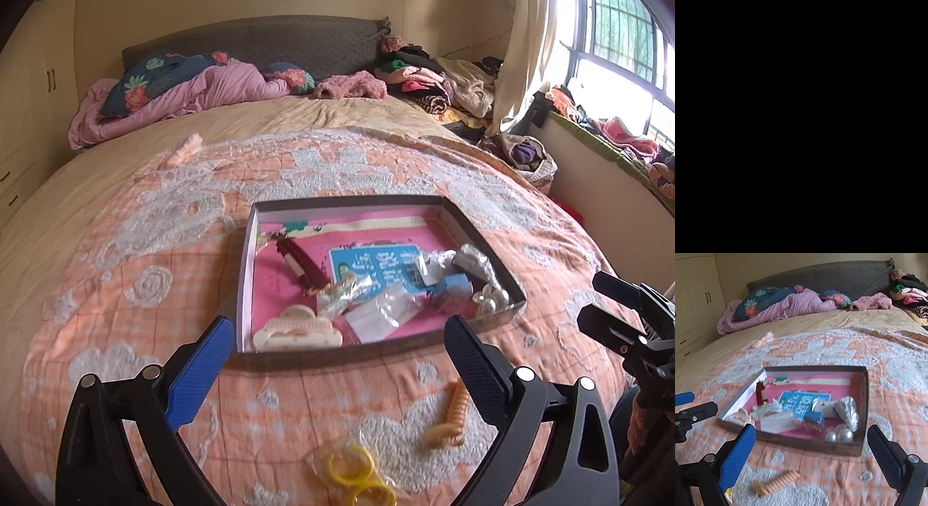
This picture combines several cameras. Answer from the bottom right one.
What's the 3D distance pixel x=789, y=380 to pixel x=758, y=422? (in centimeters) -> 17.0 cm
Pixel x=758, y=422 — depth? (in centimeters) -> 30.4 cm
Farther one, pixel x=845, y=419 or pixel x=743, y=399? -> pixel x=743, y=399
